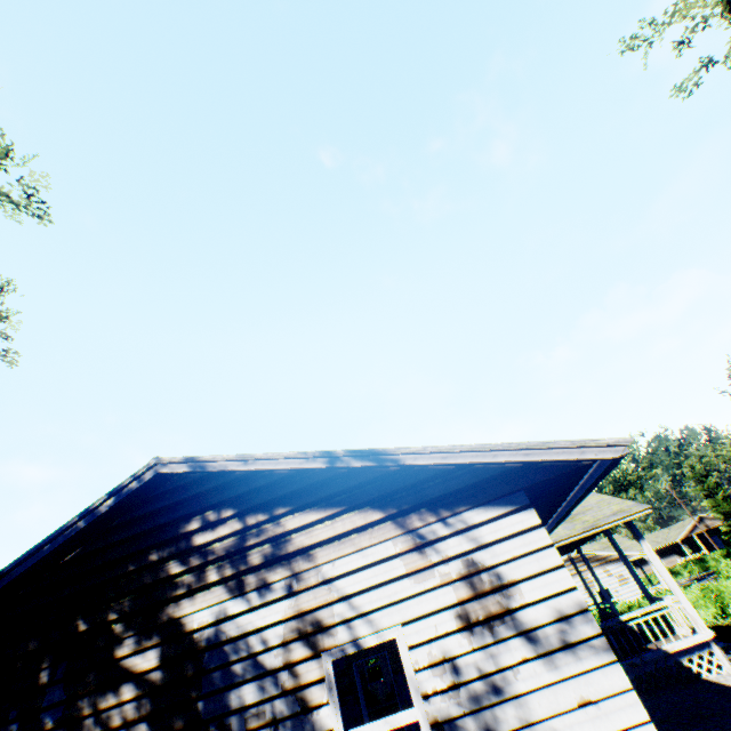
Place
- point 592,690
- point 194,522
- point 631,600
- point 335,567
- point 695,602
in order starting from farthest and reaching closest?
point 631,600 → point 695,602 → point 194,522 → point 335,567 → point 592,690

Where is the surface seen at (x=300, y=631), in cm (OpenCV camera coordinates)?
(-82, 337, 464)

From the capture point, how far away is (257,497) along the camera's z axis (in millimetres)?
5773

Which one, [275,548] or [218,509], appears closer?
[275,548]

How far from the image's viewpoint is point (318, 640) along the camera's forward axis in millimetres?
4543

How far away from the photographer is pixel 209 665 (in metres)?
4.68

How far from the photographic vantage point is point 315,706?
420cm

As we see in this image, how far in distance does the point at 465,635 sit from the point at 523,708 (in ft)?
2.57

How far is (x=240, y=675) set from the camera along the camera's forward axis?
4.54 meters

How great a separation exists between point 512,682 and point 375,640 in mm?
1534

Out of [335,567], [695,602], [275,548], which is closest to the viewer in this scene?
[335,567]

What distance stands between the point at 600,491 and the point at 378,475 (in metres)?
50.2

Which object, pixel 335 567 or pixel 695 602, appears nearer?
pixel 335 567

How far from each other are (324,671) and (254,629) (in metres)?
1.08

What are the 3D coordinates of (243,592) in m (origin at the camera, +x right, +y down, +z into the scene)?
(-1.68, 3.14, 5.06)

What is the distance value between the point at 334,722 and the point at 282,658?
89 centimetres

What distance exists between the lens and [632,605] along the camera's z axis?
873 inches

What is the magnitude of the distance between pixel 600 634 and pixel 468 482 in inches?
80.3

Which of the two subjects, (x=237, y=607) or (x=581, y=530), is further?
(x=581, y=530)

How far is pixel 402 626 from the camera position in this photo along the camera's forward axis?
4410 millimetres

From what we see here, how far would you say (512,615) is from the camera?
421cm

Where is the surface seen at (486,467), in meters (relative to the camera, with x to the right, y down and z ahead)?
(1.71, 1.45, 5.17)

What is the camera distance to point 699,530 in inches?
2302
